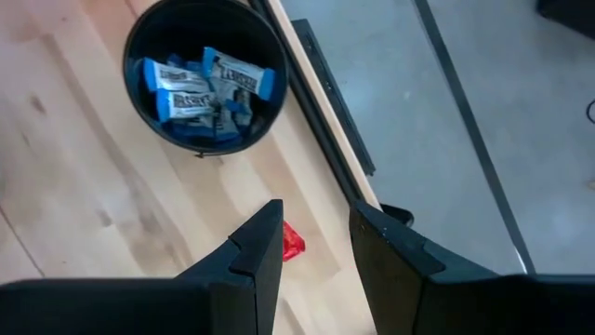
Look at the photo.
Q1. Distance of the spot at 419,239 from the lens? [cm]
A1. Maybe 7.6 cm.

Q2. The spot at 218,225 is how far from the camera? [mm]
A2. The camera is 385 mm from the spot at 218,225.

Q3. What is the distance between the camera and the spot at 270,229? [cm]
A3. The spot at 270,229 sits about 8.0 cm away.

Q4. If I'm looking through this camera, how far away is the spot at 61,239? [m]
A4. Roughly 0.337 m from the viewpoint.

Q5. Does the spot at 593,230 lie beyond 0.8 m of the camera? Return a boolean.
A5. true

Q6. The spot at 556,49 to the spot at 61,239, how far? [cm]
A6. approx 235.3 cm

